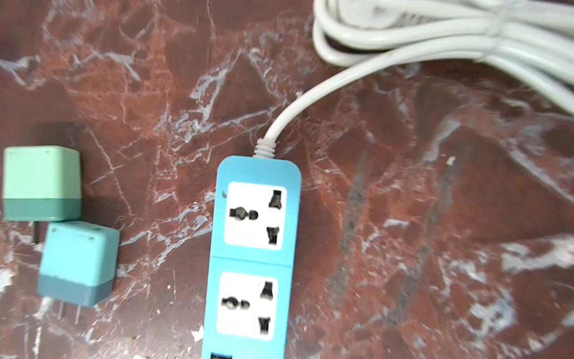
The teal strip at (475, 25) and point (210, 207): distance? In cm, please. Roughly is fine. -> 18
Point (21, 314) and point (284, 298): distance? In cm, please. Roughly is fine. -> 20
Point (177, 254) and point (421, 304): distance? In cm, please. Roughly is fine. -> 16
